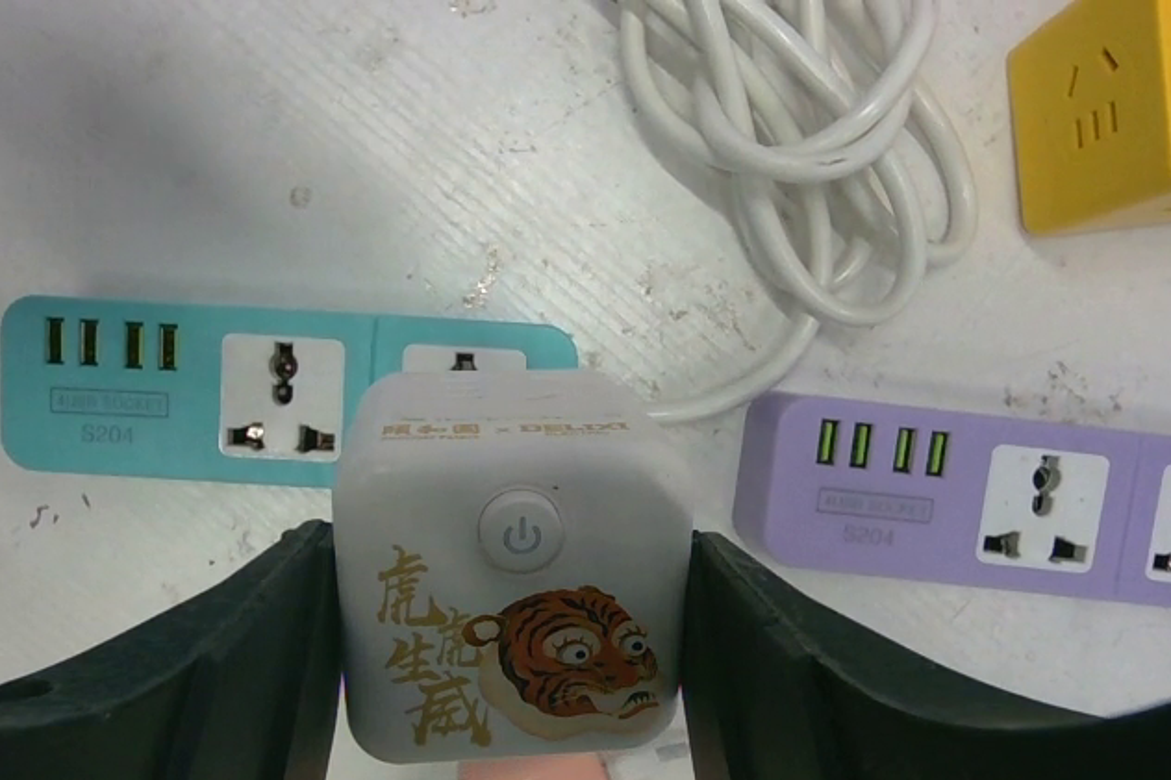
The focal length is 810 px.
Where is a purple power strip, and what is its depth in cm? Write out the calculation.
Position in the image: (884, 490)
Edges: (1019, 590), (1038, 423)
Size in the image = sqrt((1038 - 1019)^2 + (590 - 423)^2) = 168 px
True size: about 4.8 cm
Distance from the camera = focal length * true size / size in the image = 810 * 4.8 / 168 = 23.1 cm
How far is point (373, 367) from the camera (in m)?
0.219
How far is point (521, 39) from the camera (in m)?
0.240
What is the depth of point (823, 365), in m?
0.251
